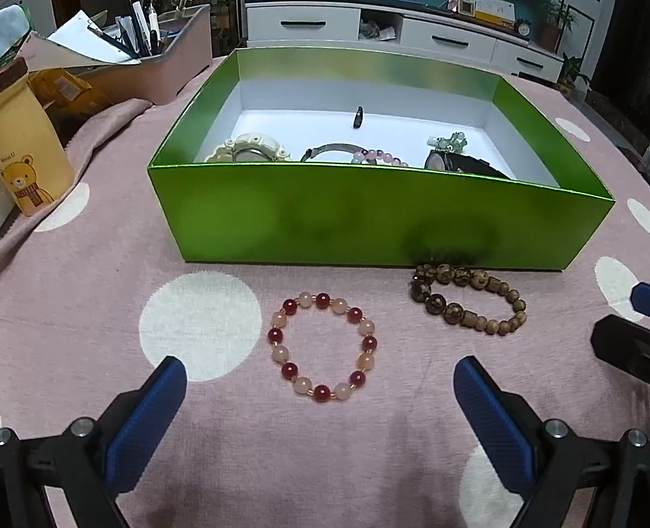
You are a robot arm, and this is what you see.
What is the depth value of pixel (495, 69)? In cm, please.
Approximately 160.9 cm.
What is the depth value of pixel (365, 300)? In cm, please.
Approximately 18.6 cm.
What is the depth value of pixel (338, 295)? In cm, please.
Approximately 18.7 cm.
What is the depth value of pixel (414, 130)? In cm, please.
Approximately 30.7 cm.
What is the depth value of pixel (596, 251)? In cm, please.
Approximately 22.5 cm.
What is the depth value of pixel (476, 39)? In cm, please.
Approximately 145.6 cm.
